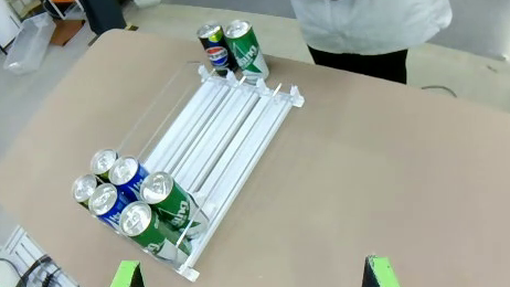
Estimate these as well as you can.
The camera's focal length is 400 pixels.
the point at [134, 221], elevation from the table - 0.144m
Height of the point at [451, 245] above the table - 0.000m
